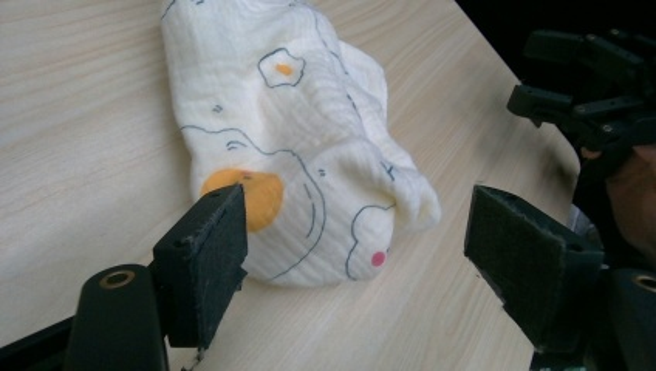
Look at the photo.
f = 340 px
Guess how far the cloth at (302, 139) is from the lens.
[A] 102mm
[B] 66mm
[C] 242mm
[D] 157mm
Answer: [D]
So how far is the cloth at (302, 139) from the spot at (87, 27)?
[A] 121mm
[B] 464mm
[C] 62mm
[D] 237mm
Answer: [A]
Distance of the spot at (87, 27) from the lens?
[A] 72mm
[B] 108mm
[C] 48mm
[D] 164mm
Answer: [D]
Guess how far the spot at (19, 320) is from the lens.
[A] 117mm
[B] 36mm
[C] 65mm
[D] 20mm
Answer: [A]
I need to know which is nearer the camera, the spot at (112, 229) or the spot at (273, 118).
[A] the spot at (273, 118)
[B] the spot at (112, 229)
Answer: [B]
